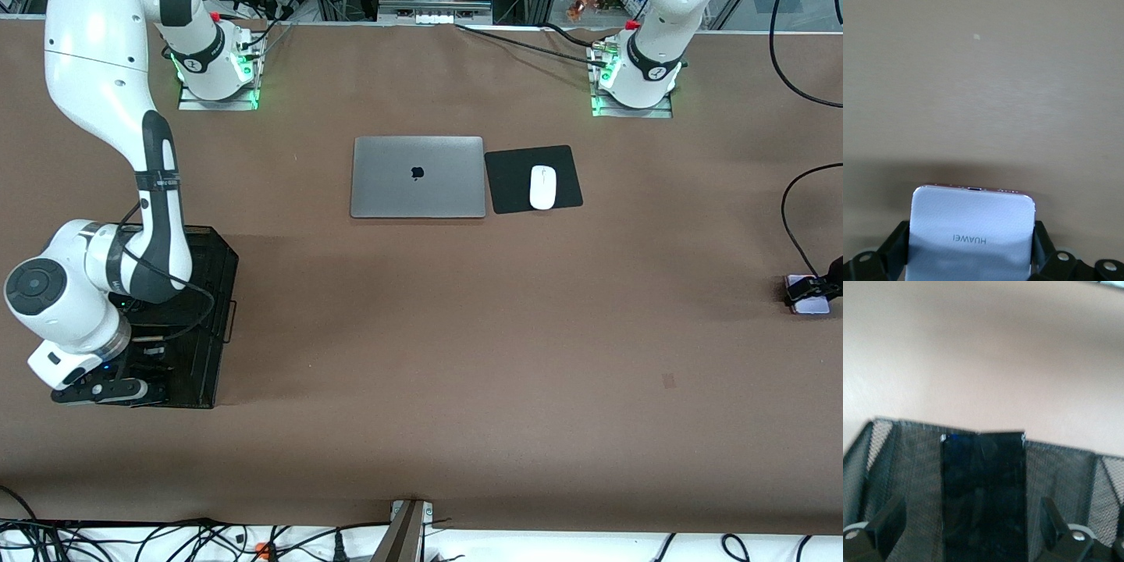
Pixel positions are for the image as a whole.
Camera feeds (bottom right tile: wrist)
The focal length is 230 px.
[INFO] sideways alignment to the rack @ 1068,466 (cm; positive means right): +10.5
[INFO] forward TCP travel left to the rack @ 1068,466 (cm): 11.7
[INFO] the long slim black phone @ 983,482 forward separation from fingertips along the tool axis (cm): 2.5
